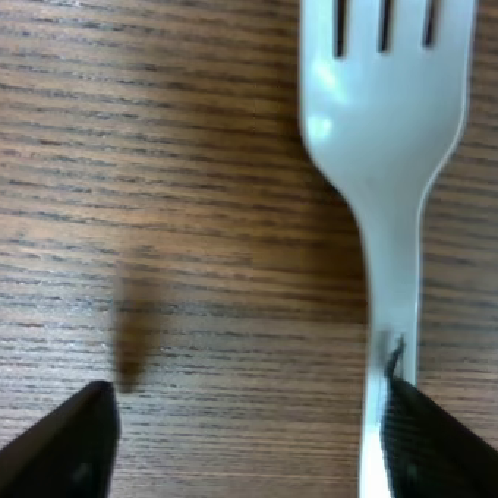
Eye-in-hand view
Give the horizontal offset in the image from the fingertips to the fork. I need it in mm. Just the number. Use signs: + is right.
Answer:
22
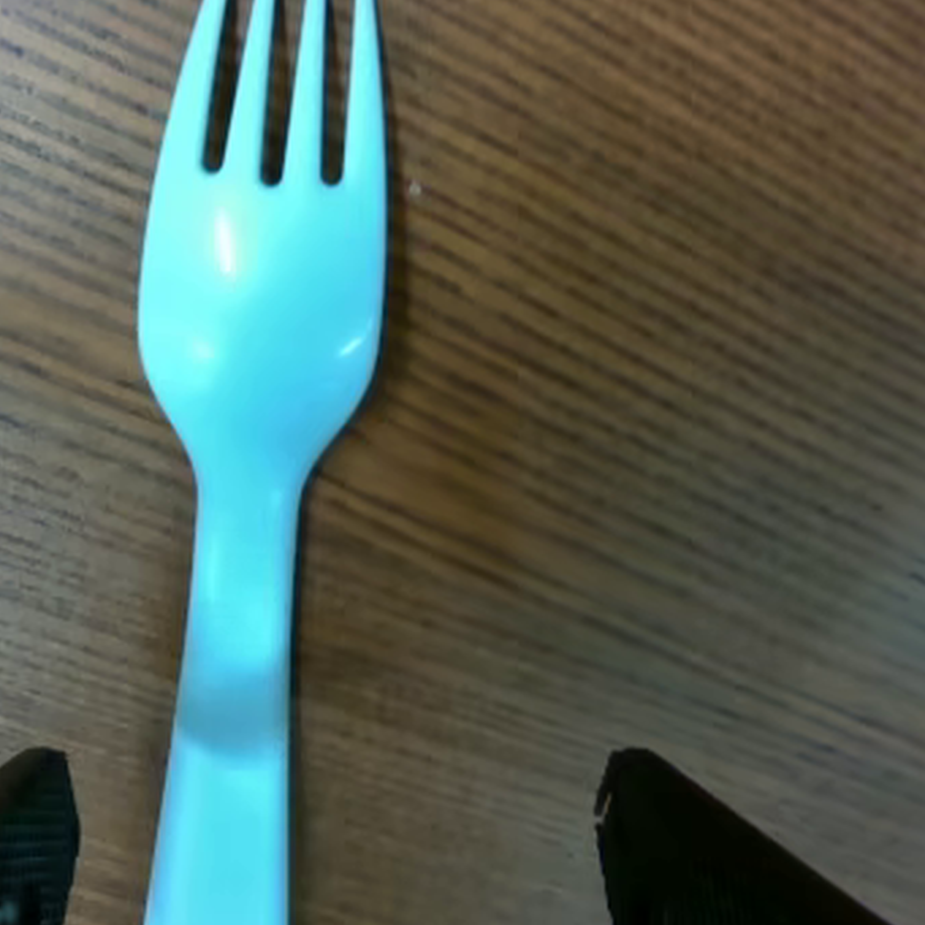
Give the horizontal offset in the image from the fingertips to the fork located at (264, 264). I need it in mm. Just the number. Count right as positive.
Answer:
-8
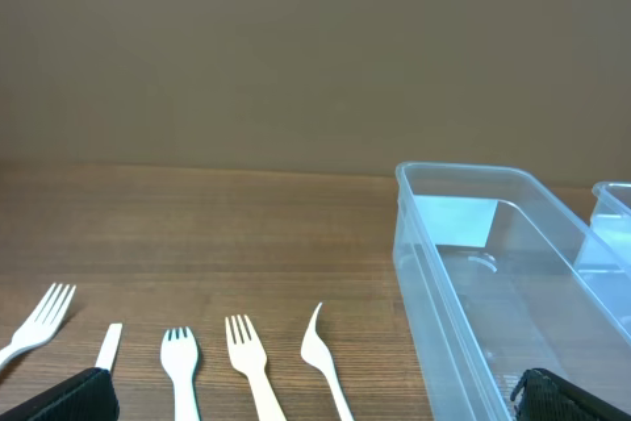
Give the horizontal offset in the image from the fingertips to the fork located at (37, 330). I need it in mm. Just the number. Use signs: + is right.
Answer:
-222
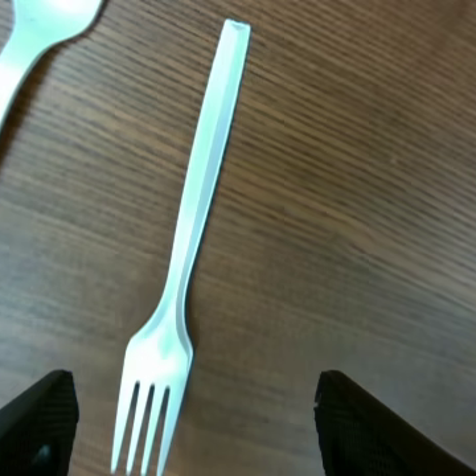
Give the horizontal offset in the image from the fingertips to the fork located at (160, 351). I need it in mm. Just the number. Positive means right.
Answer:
-15
